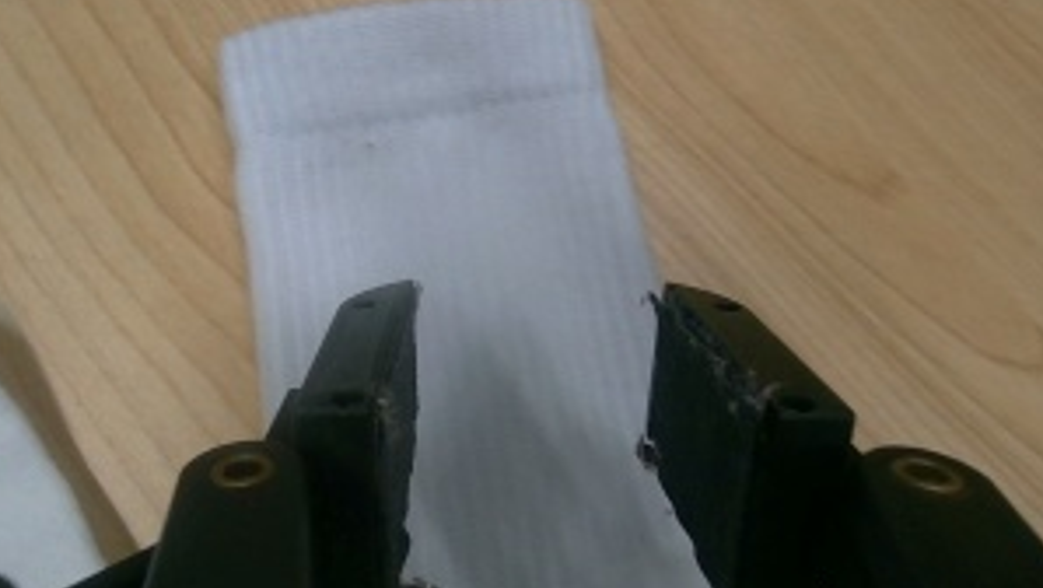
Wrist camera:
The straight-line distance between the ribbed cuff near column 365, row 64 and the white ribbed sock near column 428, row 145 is 0.8 inches.
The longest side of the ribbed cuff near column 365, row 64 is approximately 2.9 inches.
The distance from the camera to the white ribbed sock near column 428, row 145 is 5.6 inches.
